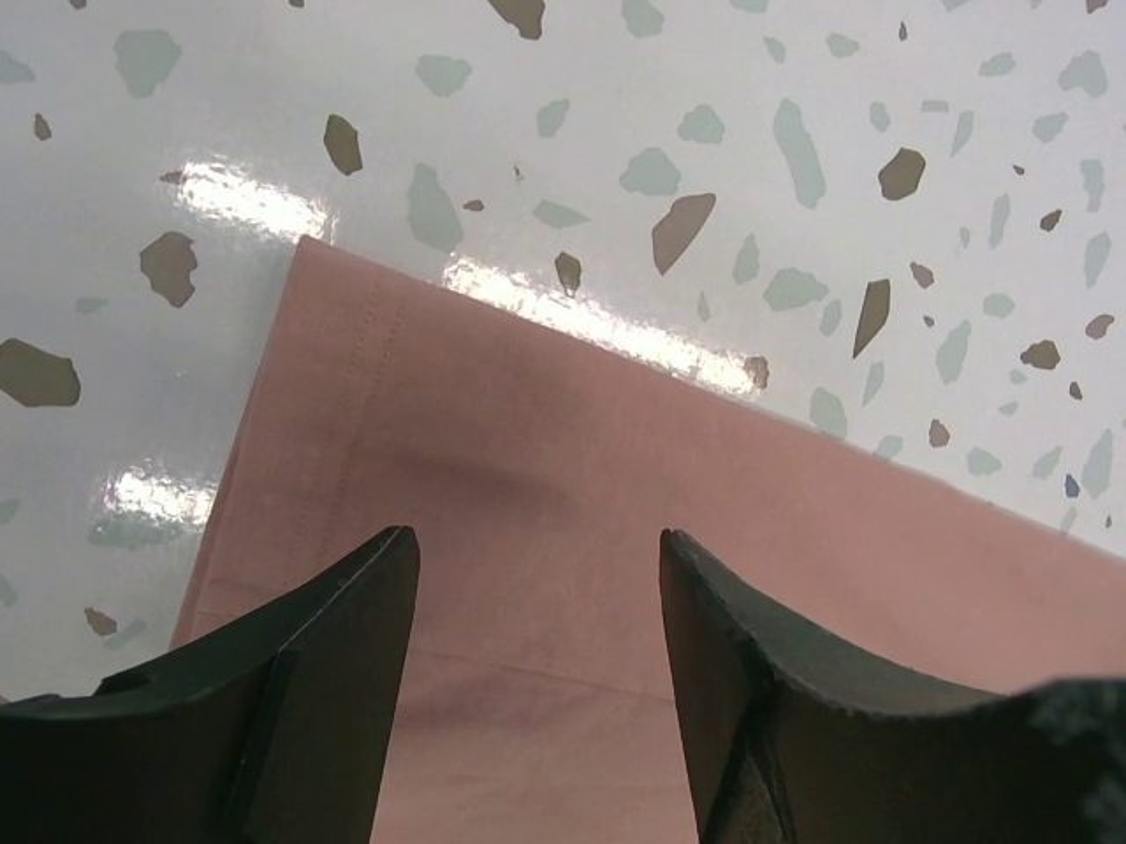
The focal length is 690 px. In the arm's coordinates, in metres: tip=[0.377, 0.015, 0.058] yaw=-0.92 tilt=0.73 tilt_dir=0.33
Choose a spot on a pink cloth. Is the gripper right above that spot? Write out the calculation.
Pink cloth: at (537, 456)
Going straight down, the gripper lands at: (496, 489)
Gap right in the picture ≈ 0.012 m
Gap up in the picture ≈ 0.009 m
Picture right, in the arm's axes = (cos(yaw), sin(yaw)) = (cos(-0.92), sin(-0.92)) = (0.606, -0.796)
Picture up, in the arm's axes = (-sin(yaw), cos(yaw)) = (0.796, 0.606)
Move = gap right × picture right + gap up × picture up = 0.012 × (0.606, -0.796) + 0.009 × (0.796, 0.606) = (0.014, -0.004) m
Target = tip + move = (0.377, 0.015) + (0.014, -0.004) = (0.391, 0.011) m
Length of the move = √(0.014² + (-0.004)²) = 0.015 m
Lined up (within 0.02 m)? 0.015 < 0.02, so yes
